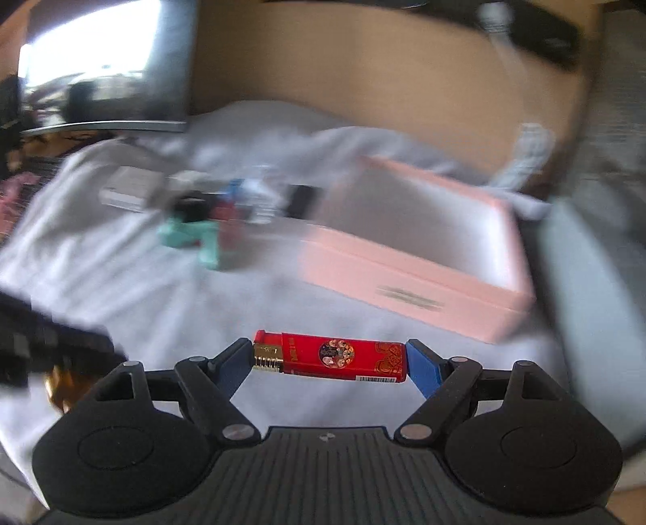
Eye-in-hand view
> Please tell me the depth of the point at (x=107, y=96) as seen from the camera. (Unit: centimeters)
37 cm from the camera.
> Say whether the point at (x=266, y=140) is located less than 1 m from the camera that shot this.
yes
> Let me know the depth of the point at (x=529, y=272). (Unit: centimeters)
Roughly 32 cm from the viewpoint.
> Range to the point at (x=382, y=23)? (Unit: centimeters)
It's roughly 31 cm from the lens.
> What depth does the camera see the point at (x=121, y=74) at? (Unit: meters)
The point at (x=121, y=74) sits about 0.33 m away.
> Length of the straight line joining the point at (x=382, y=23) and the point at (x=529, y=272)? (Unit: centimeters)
Around 40 cm.
